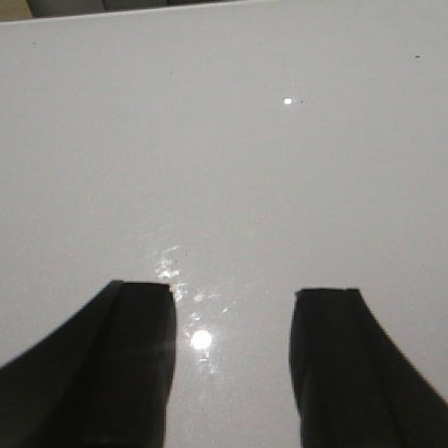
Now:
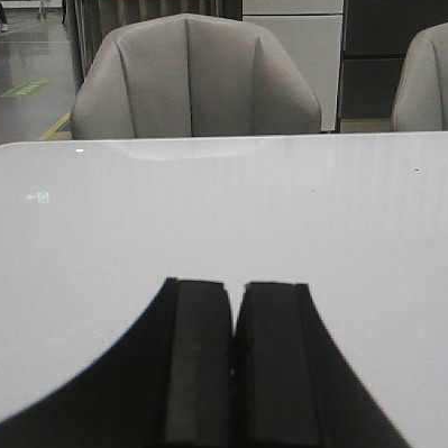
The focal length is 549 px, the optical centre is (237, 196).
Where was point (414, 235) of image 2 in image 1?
[408, 172]
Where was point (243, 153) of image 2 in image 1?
[223, 37]
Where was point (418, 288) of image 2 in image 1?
[408, 254]
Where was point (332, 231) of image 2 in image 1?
[323, 171]
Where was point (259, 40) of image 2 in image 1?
out of view
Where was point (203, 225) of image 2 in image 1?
[186, 167]
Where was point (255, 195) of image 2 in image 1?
[239, 114]
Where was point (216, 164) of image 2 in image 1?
[194, 60]
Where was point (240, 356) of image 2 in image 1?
on the gripper
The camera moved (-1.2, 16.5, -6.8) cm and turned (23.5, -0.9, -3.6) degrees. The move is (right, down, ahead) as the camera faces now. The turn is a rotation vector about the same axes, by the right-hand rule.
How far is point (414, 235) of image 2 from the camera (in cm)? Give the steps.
Same point in image 1: (408, 172)
Lens distortion: small
With the camera's turn undone = (408, 172) rotated by (-23.5, 0.9, 3.6) degrees = (425, 420)
Shift in y = 420 - 235 = 185 px
Pixels from centre = 420 - 196 = 224 px
Depth = (focal length · move down - pixels from centre · move ahead) / shift = (549 · 16.5 - 224 · (-6.8)) / 185 = (9058.5 - (-1523.2)) / 185 = 10581.7 / 185 = 57.2 cm
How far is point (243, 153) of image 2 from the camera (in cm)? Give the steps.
Same point in image 1: (223, 37)
Lens distortion: small
With the camera's turn undone = (223, 37) rotated by (-23.5, 0.9, 3.6) degrees = (235, 266)
Shift in y = 266 - 153 = 113 px
Pixels from centre = 266 - 196 = 70 px
Depth = (focal length · move down - pixels from centre · move ahead) / shift = (549 · 16.5 - 70 · (-6.8)) / 113 = (9058.5 - (-476)) / 113 = 9534.5 / 113 = 84.4 cm
